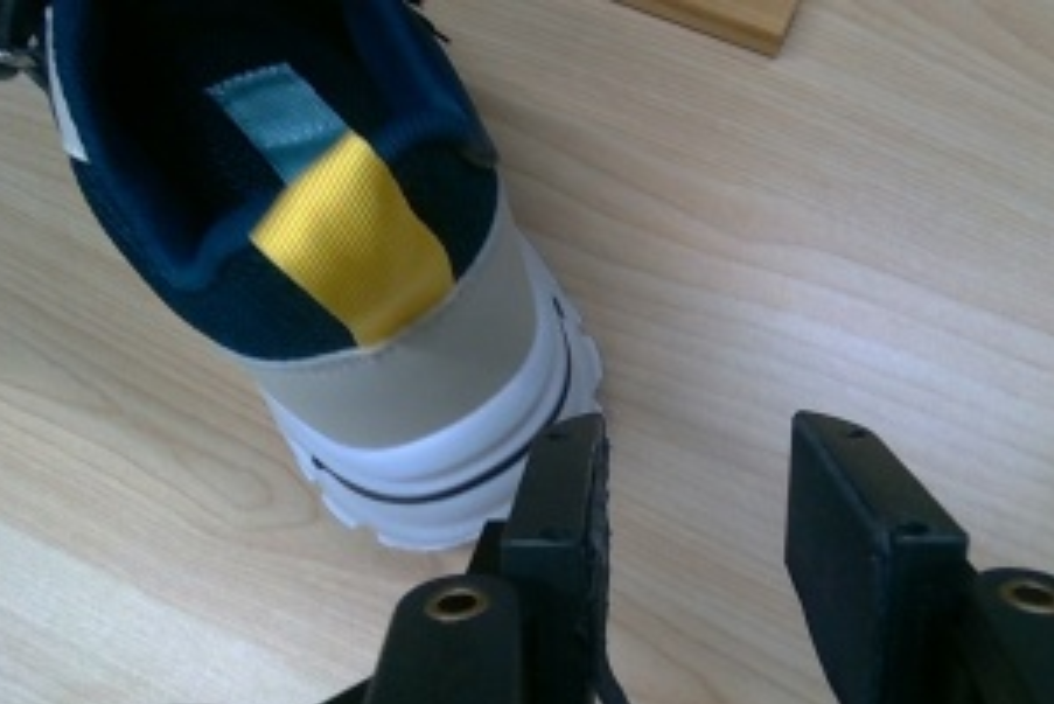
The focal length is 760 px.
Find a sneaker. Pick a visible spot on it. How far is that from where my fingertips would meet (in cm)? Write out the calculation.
Where the fingertips would meet: at (695, 478), depth ≈ 11.2 cm
Sneaker: at (274, 134), depth ≈ 16.7 cm
Ahead = object depth - fingertip depth = 16.7 - 11.2 = 5.5 cm
Right of the fingertips ≈ -8.8 cm
Down from the fingertips ≈ -7.2 cm
Straight-line distance = √(ahead² + right² + down²) = √(5.5² + (-8.8)² + (-7.2)²) = 12.6 cm
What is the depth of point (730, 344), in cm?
21.7
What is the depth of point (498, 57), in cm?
24.3
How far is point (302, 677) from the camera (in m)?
0.192
